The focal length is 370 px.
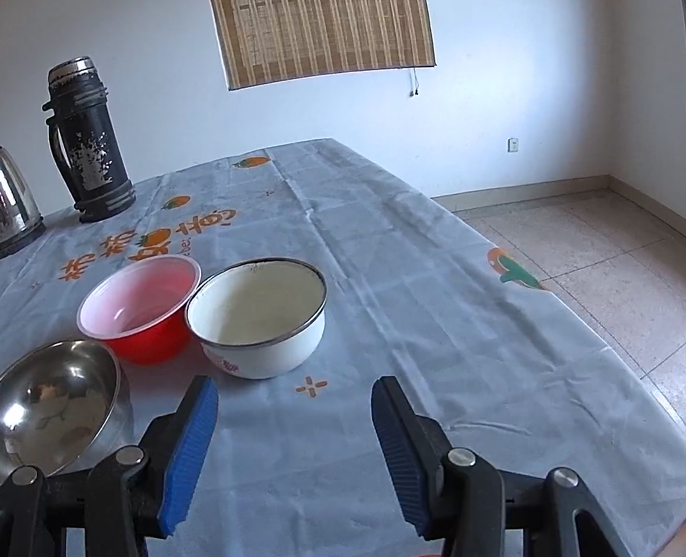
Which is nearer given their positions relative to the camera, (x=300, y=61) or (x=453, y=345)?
(x=453, y=345)

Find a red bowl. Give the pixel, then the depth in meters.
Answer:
(138, 307), 0.315 meters

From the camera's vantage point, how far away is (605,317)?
55.50 inches

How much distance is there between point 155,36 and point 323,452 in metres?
2.011

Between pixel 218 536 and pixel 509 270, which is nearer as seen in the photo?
pixel 218 536

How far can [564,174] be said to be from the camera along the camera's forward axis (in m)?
2.501

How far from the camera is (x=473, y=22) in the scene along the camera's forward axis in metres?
1.793

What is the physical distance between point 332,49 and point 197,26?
71.9 cm

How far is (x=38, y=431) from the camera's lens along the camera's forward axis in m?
0.173

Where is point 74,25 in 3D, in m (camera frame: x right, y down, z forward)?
(-1.325, -1.353, 1.201)

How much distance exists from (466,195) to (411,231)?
213.6cm

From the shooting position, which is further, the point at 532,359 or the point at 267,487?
the point at 532,359

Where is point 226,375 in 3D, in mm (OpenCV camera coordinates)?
(-85, 73, 260)

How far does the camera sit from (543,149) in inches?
92.66

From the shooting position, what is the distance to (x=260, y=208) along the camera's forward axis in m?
0.532

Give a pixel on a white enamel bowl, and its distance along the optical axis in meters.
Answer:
(258, 319), 0.307 meters

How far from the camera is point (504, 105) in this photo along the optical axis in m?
2.119

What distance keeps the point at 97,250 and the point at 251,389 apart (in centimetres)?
41.3

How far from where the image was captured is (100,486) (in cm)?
5.4
